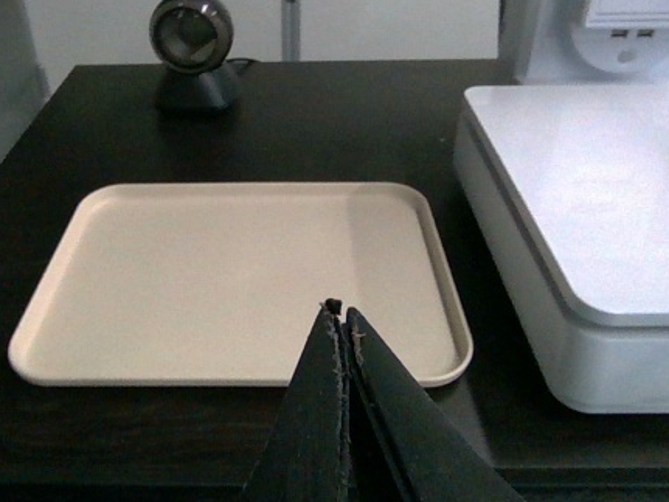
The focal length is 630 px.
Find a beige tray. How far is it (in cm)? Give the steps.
Location: (176, 283)
Edge pixels: (39, 283), (452, 285)
Size in the image = sqrt((452 - 39)**2 + (285 - 283)**2) = 413 px
Physical size ~ 30.1 cm
Depth = focal length * physical size / size in the image = 630 * 30.1 / 413 = 45.9 cm
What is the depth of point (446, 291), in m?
0.445
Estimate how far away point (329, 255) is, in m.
0.491
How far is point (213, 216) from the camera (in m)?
0.540
